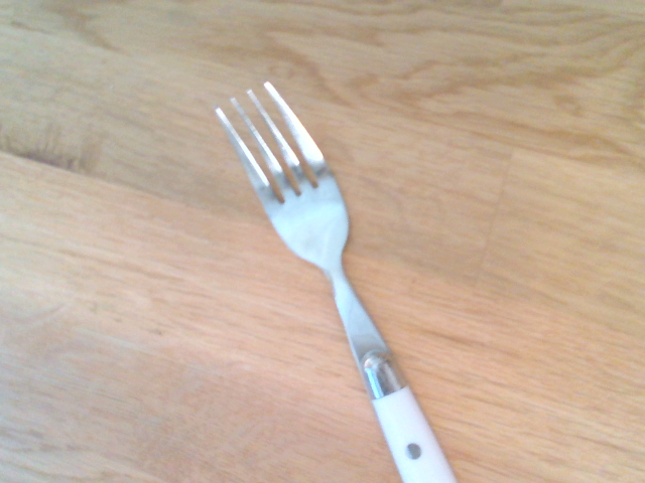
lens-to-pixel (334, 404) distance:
21.0 centimetres
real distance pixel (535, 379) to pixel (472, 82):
10.1 centimetres
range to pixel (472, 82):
20.8 centimetres
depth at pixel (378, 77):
21.3 centimetres
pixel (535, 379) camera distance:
20.0 centimetres
